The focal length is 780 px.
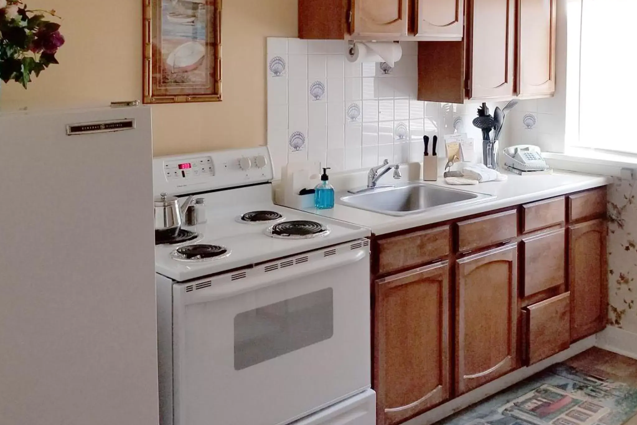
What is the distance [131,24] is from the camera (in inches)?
109

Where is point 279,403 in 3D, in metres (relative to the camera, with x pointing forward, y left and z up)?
(2.55, 0.12, -0.61)

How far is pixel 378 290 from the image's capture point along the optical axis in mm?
2888

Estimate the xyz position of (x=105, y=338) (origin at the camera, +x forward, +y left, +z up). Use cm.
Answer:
(205, 54, -32)

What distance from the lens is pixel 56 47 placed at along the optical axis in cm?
209

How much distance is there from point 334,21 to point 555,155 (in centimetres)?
163

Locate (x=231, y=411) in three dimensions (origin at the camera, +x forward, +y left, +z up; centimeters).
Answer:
(243, 26, -61)

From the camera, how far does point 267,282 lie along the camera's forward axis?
244 centimetres

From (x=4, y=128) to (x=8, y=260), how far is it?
0.30 metres

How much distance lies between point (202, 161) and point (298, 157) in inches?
19.6

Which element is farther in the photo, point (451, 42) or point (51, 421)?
point (451, 42)

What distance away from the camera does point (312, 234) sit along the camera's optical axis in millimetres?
2666

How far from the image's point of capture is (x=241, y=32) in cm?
306

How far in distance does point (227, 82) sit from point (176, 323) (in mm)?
1124

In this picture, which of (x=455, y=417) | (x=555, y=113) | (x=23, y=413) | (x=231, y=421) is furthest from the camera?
(x=555, y=113)

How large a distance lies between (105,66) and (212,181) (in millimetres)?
573

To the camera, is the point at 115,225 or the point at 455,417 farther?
the point at 455,417

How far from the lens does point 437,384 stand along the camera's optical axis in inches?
125

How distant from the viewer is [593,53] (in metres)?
3.91

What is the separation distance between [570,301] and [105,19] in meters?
2.47

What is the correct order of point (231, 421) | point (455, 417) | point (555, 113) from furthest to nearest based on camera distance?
1. point (555, 113)
2. point (455, 417)
3. point (231, 421)

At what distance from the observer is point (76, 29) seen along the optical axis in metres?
2.63

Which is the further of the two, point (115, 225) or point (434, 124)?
point (434, 124)
